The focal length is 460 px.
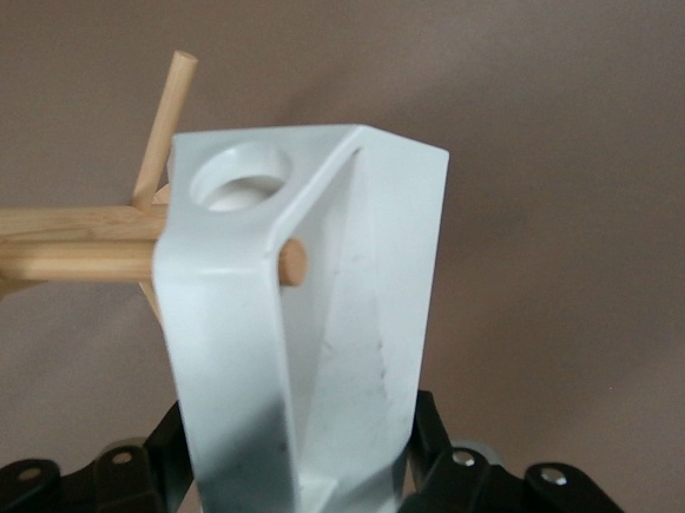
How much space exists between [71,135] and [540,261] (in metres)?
0.391

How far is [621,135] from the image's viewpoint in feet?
1.260

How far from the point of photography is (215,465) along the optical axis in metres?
0.100

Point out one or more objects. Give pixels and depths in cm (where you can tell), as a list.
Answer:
- cup (308,343): 11.5 cm
- peg (144,258)

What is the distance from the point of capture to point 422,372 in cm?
39.4

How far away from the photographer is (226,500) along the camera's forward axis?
10.4 centimetres

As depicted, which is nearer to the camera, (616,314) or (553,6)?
(553,6)

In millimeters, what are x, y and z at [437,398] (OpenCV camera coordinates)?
(83, 123, 398)

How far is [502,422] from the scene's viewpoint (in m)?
0.407

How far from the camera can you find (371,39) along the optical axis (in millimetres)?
356

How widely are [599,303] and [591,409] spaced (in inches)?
3.85

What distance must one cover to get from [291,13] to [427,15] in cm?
10.6

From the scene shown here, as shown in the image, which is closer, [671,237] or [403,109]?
[403,109]

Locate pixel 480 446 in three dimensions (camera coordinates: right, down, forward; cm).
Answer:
(11.9, 16.5, 39.7)

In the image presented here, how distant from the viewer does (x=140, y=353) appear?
0.369m

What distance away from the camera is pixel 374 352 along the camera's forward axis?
4.98 inches

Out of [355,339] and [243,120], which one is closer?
[355,339]

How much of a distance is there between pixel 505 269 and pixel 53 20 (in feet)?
1.322
